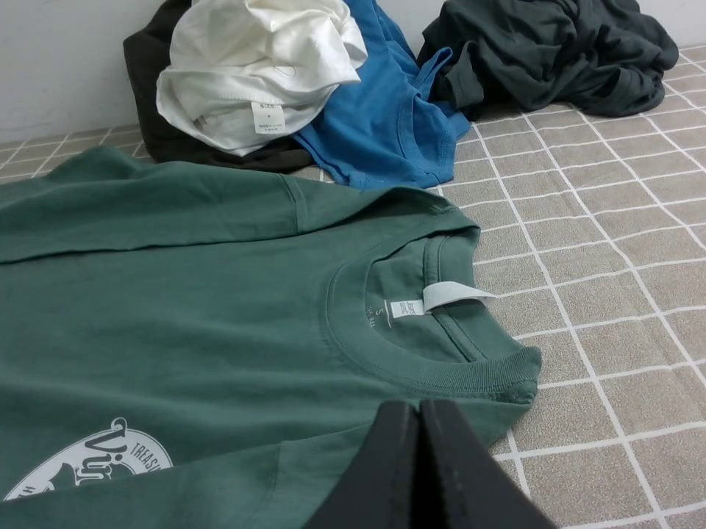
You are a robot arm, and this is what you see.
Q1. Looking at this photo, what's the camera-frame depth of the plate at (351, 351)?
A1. I can't see the plate here.

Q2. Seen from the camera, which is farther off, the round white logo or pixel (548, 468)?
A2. The round white logo is the farther one.

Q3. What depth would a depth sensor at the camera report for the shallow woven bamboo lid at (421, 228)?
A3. I can't find the shallow woven bamboo lid in this picture.

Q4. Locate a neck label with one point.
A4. (407, 309)

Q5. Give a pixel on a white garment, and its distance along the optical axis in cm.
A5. (257, 67), 61.5 cm

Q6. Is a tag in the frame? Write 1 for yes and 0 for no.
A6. 1

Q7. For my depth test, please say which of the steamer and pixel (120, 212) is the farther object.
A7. I don't see the steamer anywhere in the frame.

